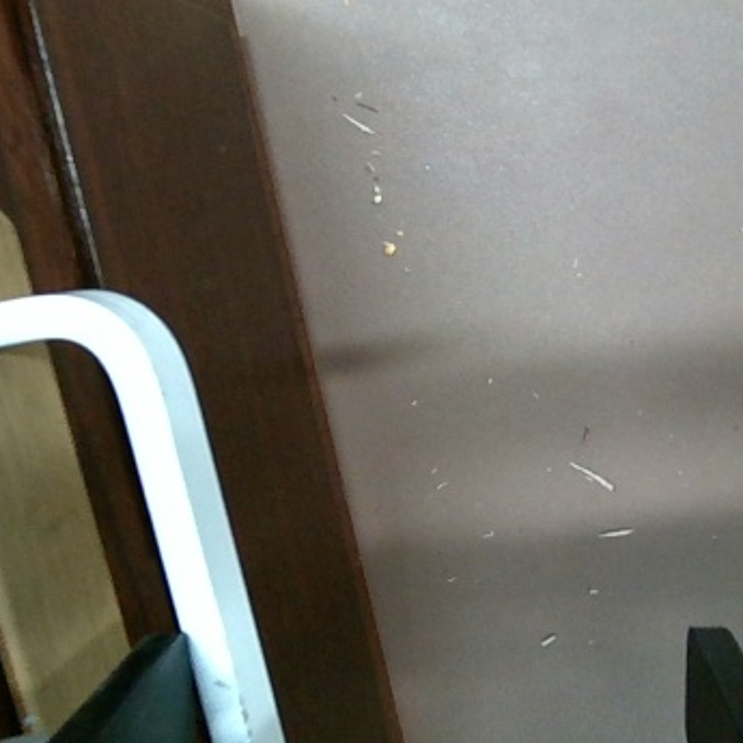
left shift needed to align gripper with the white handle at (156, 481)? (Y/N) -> Y.
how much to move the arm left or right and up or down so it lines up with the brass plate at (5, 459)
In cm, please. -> 7.3 cm to the left and 4.4 cm up.
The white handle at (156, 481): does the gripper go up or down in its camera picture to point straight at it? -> Up.
